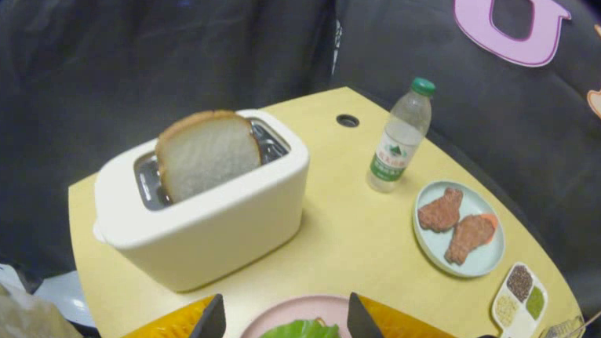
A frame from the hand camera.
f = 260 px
Prompt: Quick one: depth of the small yellow table at (351, 236) (inches)? A rough figure will do.
Response: 15 inches

Prompt: Quick one: depth of point (238, 154) (inches)? A rough figure will do.
Response: 9 inches

Prompt: Quick one: depth of point (211, 92) (inches)? A rough figure will do.
Response: 24 inches

